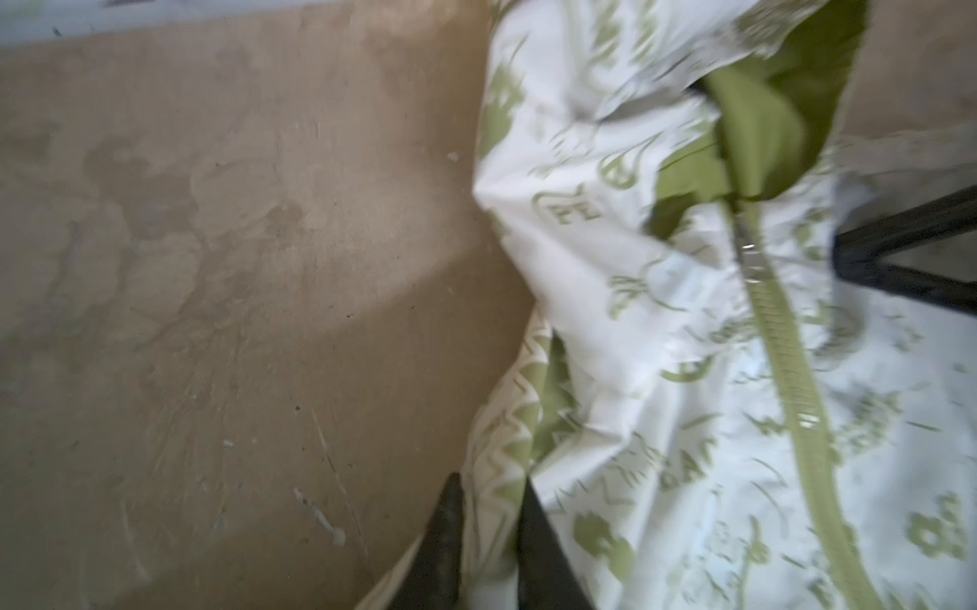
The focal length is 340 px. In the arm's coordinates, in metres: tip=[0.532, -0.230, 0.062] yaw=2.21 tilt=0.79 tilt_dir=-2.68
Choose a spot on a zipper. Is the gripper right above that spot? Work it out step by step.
Zipper: pixel (805, 416)
Going straight down, the gripper lands at: (486, 494)
Offset right in the picture ≈ 0.146 m
Offset up in the picture ≈ 0.020 m
Picture right, in the arm's axes = (cos(yaw), sin(yaw)) = (cos(2.21), sin(2.21)) = (-0.597, 0.803)
Picture up, in the arm's axes = (-sin(yaw), cos(yaw)) = (-0.803, -0.597)
Move = offset right × picture right + offset up × picture up = 0.146 × (-0.597, 0.803) + 0.020 × (-0.803, -0.597) = (-0.103, 0.105) m
New position = tip + move = (0.532, -0.230) + (-0.103, 0.105) = (0.429, -0.125) m
Distance to move = √((-0.103)² + 0.105²) = 0.147 m
Lined up (within 0.02 m)? 0.147 ≥ 0.02, so no
